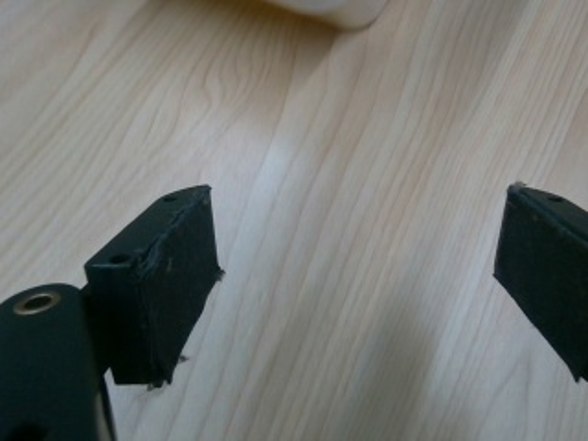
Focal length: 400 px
Depth of the point at (476, 171) from the viewer?
Approx. 6.2 in

How big is the depth gap between the point at (114, 168) and the point at (568, 421)?
Approx. 2.1 in

the depth at the point at (522, 131)?
Approx. 6.5 in

How far apart are the point at (568, 421) and the point at (522, 131) in real space, point to point?
Approx. 4.5 in

Estimate the distance between the camera and the point at (37, 179).
Approx. 6.6 in

i need the depth for the point at (541, 271)
Approx. 3.2 in

From the camera, how far is the point at (199, 375)?
Approx. 5.1 in

